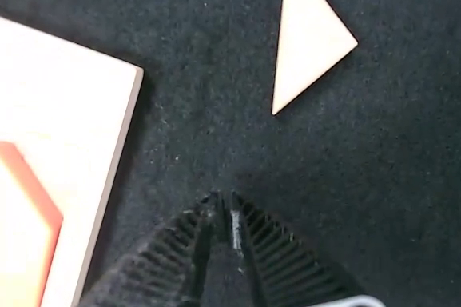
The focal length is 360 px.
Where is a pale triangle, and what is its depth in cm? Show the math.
Position in the image: (307, 38)
Edge pixels: (278, 40), (355, 47)
Span in the image = √((355 - 278)² + (47 - 40)²) = 77 px
Physical span ≈ 2.5 cm
Depth = focal length × physical span / span in the image = 360 × 2.5 / 77 = 11.7 cm
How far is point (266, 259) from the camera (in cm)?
9.7
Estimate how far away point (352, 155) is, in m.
0.130
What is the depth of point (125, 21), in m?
0.119
